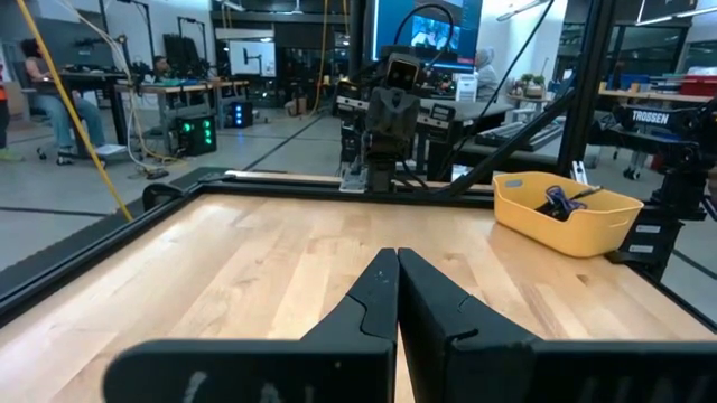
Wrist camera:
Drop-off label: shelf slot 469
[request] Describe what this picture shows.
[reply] A black gripper reaches over a light wooden tabletop with a yellow bin near its right edge, and other robot equipment, desks and people are in the large room behind it.
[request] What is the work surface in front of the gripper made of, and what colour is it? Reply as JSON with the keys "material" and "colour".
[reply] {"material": "wood", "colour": "light brown"}
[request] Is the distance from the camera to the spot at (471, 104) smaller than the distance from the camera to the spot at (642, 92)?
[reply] Yes
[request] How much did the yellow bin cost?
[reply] I can't tell the bin's price from a photo.
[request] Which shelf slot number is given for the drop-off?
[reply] The drop-off is shelf slot 469.
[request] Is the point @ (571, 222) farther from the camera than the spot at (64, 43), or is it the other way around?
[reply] The spot at (64, 43)
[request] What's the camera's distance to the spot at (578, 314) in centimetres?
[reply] Approximately 40 cm
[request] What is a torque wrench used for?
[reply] A torque wrench is used to tighten bolts or nuts to a set amount of turning force.
